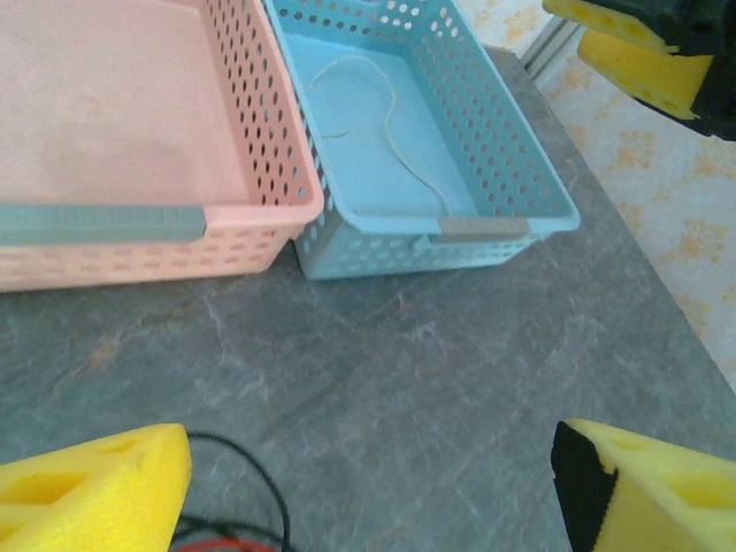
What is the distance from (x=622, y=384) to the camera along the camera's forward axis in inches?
15.77

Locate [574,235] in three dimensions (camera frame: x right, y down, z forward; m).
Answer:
(0.228, -0.045, 0.484)

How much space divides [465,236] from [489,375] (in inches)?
4.78

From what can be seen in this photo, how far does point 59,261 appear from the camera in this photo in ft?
0.702

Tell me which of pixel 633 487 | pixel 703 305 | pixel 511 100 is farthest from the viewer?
pixel 703 305

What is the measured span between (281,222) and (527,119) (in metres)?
0.459

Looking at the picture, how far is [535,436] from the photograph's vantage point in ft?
1.088

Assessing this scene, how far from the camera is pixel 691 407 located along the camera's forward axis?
42.7 centimetres

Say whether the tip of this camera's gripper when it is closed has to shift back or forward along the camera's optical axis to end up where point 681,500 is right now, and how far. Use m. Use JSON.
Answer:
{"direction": "back", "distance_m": 0.033}

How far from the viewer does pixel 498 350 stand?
0.357 metres

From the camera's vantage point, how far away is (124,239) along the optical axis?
0.636 feet

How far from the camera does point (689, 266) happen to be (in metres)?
0.549

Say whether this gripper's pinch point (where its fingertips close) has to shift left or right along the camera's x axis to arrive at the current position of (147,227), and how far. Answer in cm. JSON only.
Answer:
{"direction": "left", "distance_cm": 9.3}

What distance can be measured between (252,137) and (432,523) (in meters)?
0.276

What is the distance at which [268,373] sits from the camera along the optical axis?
0.887 ft

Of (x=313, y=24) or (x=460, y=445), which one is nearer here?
(x=460, y=445)

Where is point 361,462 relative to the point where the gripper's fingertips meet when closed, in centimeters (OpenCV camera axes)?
(-0.2, 7.6, 17.4)

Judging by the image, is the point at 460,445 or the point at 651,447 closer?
the point at 651,447

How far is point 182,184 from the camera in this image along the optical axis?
0.302 metres

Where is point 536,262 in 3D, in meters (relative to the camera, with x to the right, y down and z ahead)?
(0.166, -0.014, 0.432)

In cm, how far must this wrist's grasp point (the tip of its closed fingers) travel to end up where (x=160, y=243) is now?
17.3

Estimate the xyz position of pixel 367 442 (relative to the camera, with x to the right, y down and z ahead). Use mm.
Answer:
(3, 101, 276)

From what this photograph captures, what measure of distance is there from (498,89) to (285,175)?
23.5cm

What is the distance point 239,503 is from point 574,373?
0.288m

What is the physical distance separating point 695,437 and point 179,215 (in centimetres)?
47.0

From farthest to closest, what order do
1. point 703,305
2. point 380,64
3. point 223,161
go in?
point 703,305
point 380,64
point 223,161

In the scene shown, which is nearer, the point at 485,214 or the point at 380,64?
the point at 485,214
